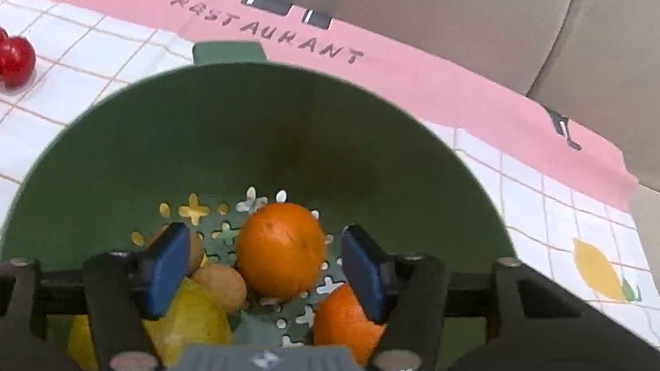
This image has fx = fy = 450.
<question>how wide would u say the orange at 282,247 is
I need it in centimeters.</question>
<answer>Somewhere near 3.9 cm.</answer>
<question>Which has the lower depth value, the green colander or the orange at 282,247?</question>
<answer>The closer one is the orange.</answer>
